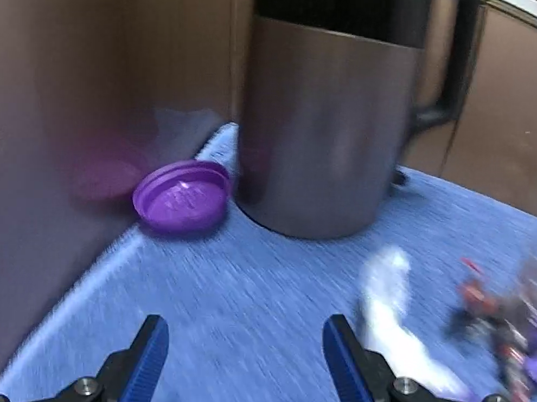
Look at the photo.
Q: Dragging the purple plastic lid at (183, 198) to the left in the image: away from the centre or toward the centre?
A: away from the centre
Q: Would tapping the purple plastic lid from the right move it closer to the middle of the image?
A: no
